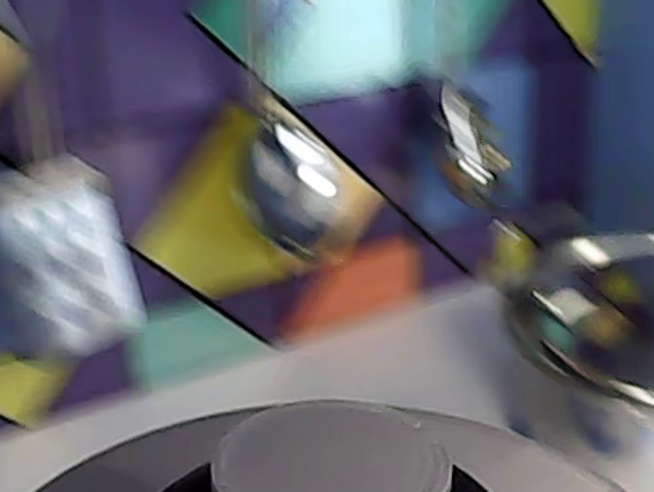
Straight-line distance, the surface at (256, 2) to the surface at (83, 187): 0.074 m.
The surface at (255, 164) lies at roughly 0.306 m from the camera.
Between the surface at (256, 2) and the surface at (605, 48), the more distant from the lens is the surface at (605, 48).
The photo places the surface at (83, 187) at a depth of 0.293 m.
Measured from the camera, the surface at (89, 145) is 0.296 m away.
